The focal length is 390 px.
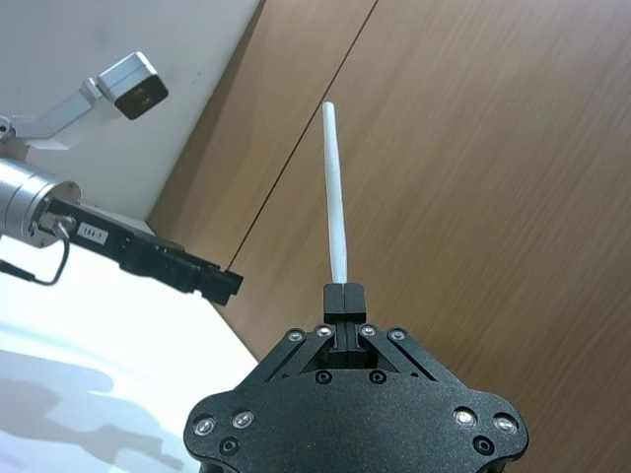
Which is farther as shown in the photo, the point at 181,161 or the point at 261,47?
the point at 181,161

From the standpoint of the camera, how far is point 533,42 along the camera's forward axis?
501mm

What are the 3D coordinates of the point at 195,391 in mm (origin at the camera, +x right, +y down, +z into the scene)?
(-159, 204, 504)

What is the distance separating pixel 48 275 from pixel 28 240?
0.363m

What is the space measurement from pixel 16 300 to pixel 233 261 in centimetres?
38.6

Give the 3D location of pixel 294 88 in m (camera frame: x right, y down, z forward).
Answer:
(-0.050, -0.321, 0.836)

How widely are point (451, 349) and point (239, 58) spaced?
938 millimetres

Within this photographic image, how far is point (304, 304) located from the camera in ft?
2.060

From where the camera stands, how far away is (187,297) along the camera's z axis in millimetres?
796

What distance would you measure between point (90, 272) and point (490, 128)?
681mm

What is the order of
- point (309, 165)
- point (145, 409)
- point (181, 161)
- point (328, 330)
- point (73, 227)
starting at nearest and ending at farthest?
point (328, 330), point (73, 227), point (145, 409), point (309, 165), point (181, 161)

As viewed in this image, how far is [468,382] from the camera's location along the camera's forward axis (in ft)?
1.442

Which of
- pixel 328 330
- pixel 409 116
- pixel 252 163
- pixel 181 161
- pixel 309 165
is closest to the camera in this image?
pixel 328 330

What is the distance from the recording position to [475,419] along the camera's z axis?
0.105 metres

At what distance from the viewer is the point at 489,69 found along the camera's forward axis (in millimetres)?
532

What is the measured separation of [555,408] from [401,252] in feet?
0.811

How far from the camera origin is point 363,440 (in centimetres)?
9.9

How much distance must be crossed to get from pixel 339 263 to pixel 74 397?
366mm

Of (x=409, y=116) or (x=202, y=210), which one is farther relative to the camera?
(x=202, y=210)

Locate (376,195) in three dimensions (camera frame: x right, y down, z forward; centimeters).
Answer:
(9.0, -6.3, 59.7)

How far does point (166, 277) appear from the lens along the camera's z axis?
0.891 feet

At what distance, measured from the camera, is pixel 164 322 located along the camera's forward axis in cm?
64.3

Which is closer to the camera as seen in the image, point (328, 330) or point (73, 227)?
point (328, 330)
